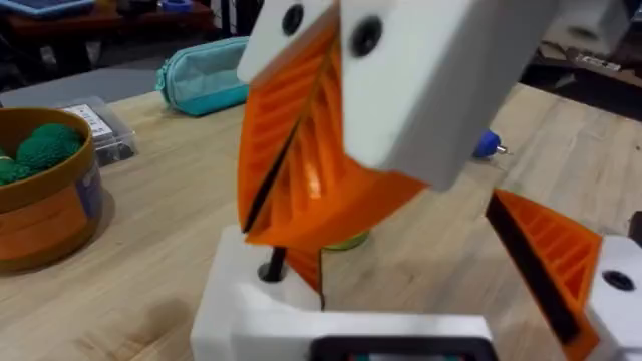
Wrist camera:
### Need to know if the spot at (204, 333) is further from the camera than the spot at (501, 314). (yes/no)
no

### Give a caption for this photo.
Orange ribbed gripper fingers reach over a white device among assorted items.

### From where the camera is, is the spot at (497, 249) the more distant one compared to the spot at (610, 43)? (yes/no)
yes

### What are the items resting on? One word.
Table

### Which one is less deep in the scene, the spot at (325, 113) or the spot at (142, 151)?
the spot at (325, 113)

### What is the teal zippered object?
A small pouch or pencil case

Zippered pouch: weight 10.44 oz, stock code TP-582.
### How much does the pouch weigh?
The pouch weighs 10.44 oz.

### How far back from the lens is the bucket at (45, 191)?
28.8cm

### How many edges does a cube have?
A cube has 12 edges.

